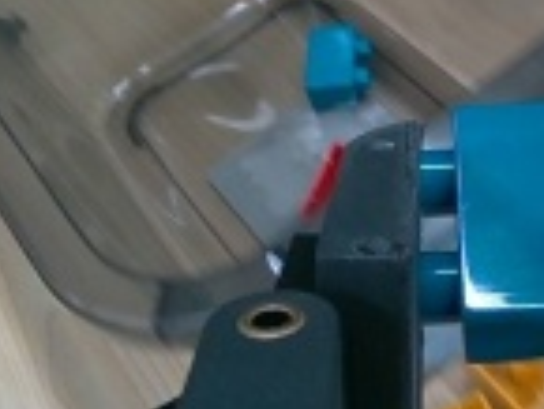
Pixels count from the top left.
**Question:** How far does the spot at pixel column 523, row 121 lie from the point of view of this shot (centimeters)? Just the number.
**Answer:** 10.4

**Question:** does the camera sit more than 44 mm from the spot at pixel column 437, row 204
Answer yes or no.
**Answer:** yes

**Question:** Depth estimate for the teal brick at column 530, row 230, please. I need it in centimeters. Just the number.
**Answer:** 9.1

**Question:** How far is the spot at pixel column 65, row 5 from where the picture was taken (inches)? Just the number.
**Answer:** 13.7

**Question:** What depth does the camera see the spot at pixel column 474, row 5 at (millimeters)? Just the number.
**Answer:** 287

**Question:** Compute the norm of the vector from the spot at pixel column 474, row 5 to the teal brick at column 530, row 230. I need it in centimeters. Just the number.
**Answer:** 21.4

